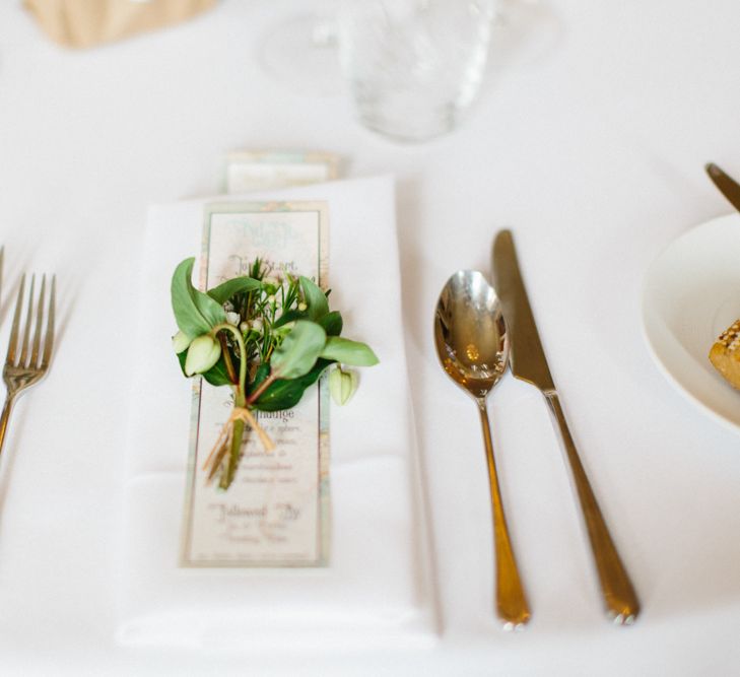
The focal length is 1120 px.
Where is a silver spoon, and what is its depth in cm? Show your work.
Position in the image: (477, 377)
Edge pixels: (462, 270), (517, 626)
Apparent size = √((517 - 462)² + (626 - 270)²) = 360 px
Physical size ≈ 19.1 cm
Depth = focal length · physical size / apparent size = 1120 · 19.1 / 360 = 59.4 cm
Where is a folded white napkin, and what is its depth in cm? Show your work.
Position in the image: (357, 474)
Edge pixels: (268, 649), (305, 190)
Apparent size = √((305 - 268)² + (649 - 190)²) = 460 px
Physical size ≈ 21.9 cm
Depth = focal length · physical size / apparent size = 1120 · 21.9 / 460 = 53.3 cm
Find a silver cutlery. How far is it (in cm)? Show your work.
Position in the image: (542, 380)
Edge pixels: (496, 237), (630, 623)
Apparent size = √((630 - 496)² + (623 - 237)²) = 409 px
Physical size ≈ 21.6 cm
Depth = focal length · physical size / apparent size = 1120 · 21.6 / 409 = 59.1 cm
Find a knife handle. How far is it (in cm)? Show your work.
Position in the image: (598, 533)
Edge pixels: (549, 391), (628, 622)
Apparent size = √((628 - 549)² + (622 - 391)²) = 244 px
Physical size ≈ 11.5 cm
Depth = focal length · physical size / apparent size = 1120 · 11.5 / 244 = 52.8 cm
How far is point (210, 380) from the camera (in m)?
0.555
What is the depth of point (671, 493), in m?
0.557
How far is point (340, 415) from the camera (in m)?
0.561
